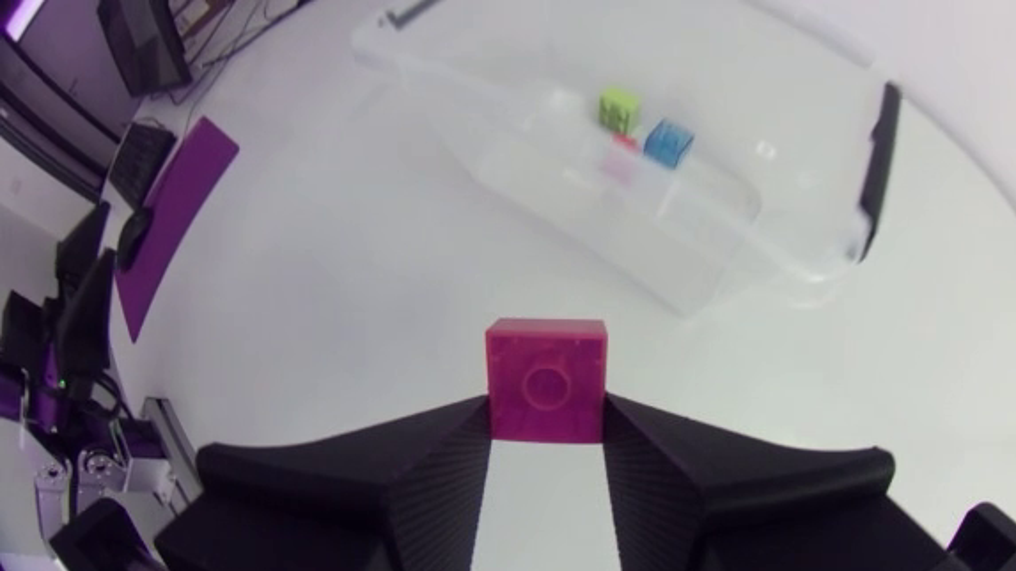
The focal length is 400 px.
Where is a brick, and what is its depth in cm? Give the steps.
Position in the image: (545, 376)
Edge pixels: (489, 379), (606, 382)
Span in the image = sqrt((606 - 489)^2 + (382 - 379)^2) = 117 px
True span: about 2.9 cm
Distance = focal length * true span / span in the image = 400 * 2.9 / 117 = 9.9 cm
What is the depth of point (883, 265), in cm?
28.0
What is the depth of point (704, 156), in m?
0.328
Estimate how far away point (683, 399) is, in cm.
27.3
